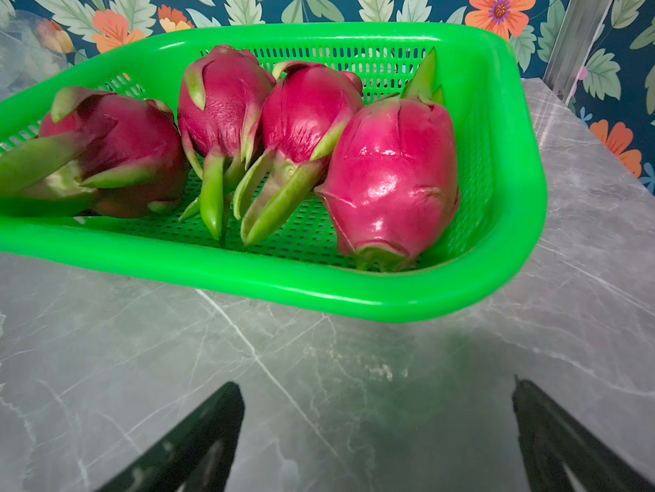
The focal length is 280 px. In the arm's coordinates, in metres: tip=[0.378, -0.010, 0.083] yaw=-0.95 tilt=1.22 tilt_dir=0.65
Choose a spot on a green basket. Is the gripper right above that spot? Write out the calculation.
Green basket: at (348, 300)
Where the gripper would land: (379, 440)
Error right in the picture ≈ -0.005 m
Error up in the picture ≈ 0.023 m
Picture right, in the arm's axes = (cos(yaw), sin(yaw)) = (cos(-0.95), sin(-0.95)) = (0.582, -0.813)
Picture up, in the arm's axes = (-sin(yaw), cos(yaw)) = (0.813, 0.582)
Move = error right × picture right + error up × picture up = -0.005 × (0.582, -0.813) + 0.023 × (0.813, 0.582) = (0.016, 0.017) m
New position = tip + move = (0.378, -0.010) + (0.016, 0.017) = (0.394, 0.007) m
Distance to move = √(0.016² + 0.017²) = 0.023 m
Lined up (within 0.02 m)? 0.023 ≥ 0.02, so no
